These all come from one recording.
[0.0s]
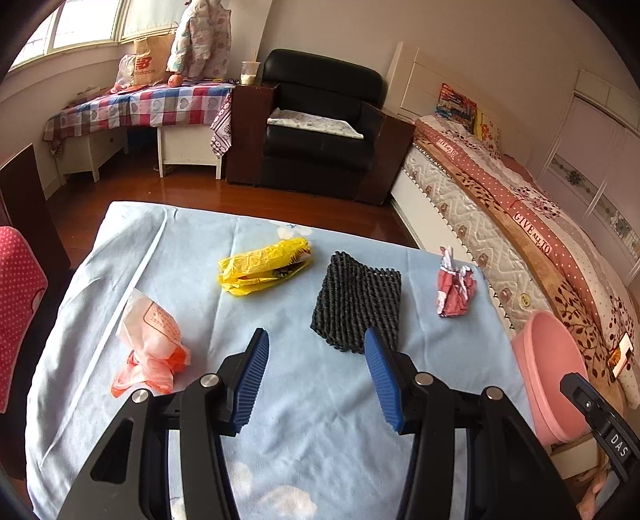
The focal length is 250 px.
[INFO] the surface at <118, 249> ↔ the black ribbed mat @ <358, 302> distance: 26 centimetres.
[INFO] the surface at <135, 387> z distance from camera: 13 centimetres.
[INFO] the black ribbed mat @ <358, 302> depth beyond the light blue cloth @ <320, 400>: 6 centimetres.
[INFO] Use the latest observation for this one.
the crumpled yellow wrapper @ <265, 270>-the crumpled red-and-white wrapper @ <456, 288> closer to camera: The crumpled yellow wrapper.
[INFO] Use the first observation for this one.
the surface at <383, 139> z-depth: 109 centimetres.
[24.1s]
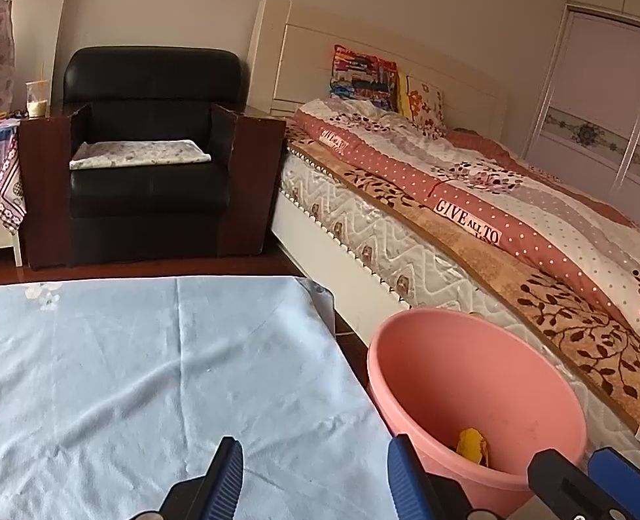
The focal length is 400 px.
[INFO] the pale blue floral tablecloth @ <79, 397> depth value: 25 centimetres.
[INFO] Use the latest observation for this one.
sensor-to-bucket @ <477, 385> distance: 43 centimetres.
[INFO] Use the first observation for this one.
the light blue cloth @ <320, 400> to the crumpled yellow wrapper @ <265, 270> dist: 12 centimetres.
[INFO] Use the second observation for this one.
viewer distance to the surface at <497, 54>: 236 centimetres.
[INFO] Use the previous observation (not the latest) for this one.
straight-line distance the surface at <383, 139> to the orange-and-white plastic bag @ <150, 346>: 127 centimetres.
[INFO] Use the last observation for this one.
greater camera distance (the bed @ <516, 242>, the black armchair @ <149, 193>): The black armchair.
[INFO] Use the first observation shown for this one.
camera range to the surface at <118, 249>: 20 centimetres.
